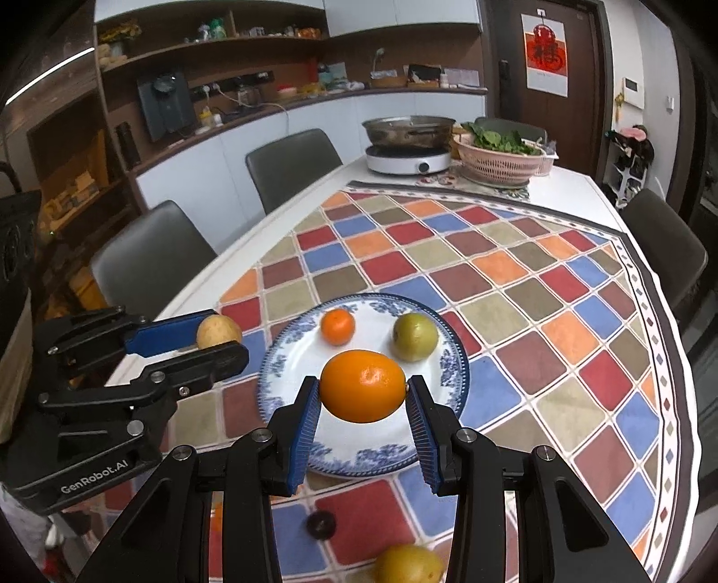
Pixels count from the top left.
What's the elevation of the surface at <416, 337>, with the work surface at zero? 4.1 cm
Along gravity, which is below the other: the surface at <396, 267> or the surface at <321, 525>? the surface at <396, 267>
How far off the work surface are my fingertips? 13.3 cm
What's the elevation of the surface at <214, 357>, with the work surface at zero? 16.4 cm
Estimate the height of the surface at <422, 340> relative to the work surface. 3.9 cm
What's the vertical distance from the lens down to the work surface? 24.9 cm
